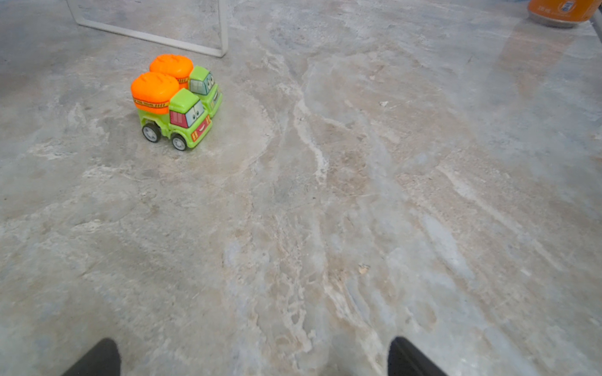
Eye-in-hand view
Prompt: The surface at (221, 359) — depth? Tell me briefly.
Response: About 11 centimeters from the camera.

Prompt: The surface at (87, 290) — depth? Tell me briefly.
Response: About 12 centimeters from the camera.

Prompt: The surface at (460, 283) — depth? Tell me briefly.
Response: About 16 centimeters from the camera.

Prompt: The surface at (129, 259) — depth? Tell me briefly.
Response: About 13 centimeters from the camera.

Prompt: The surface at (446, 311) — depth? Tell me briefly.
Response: About 15 centimeters from the camera.

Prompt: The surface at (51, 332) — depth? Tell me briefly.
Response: About 11 centimeters from the camera.

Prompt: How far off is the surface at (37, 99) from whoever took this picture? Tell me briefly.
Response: Estimated at 21 centimeters.

